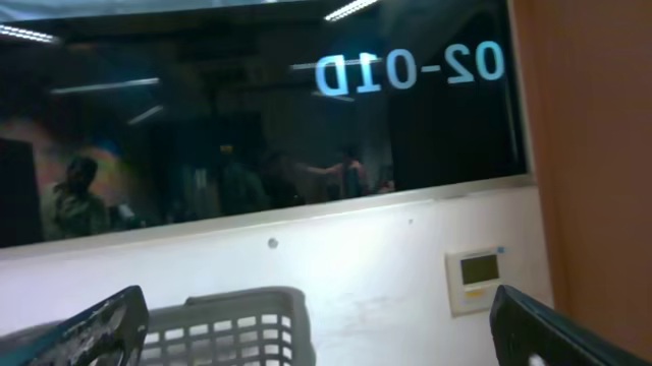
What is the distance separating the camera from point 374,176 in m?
0.699

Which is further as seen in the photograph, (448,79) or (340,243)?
(448,79)

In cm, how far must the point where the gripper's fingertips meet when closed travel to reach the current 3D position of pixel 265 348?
47.4

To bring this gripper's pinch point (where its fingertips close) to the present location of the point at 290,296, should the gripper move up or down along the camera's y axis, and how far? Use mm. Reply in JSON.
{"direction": "down", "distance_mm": 131}

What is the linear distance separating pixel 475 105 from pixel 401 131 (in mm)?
180

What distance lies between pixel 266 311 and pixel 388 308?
0.268m

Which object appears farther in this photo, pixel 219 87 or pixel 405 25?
pixel 405 25

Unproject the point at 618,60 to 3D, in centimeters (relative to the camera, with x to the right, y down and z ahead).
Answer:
(48.3, -19.8, 53.5)

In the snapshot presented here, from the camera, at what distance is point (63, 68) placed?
647 mm

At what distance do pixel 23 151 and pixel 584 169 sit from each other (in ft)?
3.496

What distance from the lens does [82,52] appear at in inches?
25.62

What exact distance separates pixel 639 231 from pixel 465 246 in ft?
0.878

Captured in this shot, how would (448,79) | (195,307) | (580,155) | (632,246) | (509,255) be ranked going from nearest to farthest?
(195,307), (632,246), (580,155), (509,255), (448,79)

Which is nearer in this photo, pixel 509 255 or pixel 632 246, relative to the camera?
pixel 632 246

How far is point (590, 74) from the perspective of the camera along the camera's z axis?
583 mm

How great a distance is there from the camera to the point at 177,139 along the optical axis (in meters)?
0.661

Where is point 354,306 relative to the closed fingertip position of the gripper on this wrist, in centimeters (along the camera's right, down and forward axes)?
(6.1, 21.1, 55.5)

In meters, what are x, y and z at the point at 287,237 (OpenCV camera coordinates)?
(-0.068, 0.108, 0.643)

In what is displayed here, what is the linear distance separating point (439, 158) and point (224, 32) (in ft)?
1.723

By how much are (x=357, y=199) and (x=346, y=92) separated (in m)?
0.229

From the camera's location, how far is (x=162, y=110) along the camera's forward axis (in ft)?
2.168

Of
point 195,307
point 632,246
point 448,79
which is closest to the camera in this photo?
point 195,307

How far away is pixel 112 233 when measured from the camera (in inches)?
24.75

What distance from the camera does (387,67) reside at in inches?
27.97

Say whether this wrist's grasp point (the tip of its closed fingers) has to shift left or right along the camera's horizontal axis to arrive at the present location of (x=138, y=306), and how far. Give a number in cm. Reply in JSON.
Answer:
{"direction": "left", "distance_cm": 4.9}

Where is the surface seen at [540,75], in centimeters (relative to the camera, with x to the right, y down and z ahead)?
(45.7, -22.4, 68.9)

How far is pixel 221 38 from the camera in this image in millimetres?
676
